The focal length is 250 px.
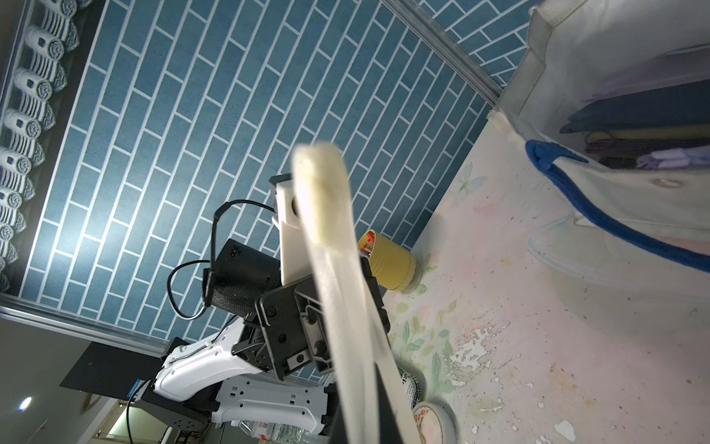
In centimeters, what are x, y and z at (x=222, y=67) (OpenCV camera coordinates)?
(-30.0, -33.4, 55.1)

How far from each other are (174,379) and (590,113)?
61.0 cm

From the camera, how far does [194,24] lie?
51.9 centimetres

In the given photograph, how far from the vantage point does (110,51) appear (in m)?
0.502

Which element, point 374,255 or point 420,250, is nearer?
point 374,255

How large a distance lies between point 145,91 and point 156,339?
1.948 ft

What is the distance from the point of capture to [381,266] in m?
0.600

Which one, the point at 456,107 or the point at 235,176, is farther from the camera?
the point at 456,107

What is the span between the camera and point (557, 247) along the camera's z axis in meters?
0.385

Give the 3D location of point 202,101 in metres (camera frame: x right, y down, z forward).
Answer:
(-0.351, -0.270, 0.562)

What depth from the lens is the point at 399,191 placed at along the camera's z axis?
0.730 m

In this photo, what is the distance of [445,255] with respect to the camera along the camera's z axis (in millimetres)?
594

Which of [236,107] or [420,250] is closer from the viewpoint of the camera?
[236,107]

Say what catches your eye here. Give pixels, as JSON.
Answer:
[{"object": "pouch", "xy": [629, 200]}]

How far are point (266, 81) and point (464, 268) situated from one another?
59.2cm

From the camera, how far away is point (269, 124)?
605mm

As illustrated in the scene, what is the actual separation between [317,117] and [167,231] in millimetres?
460

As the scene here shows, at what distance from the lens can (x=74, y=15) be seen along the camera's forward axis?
0.475 metres
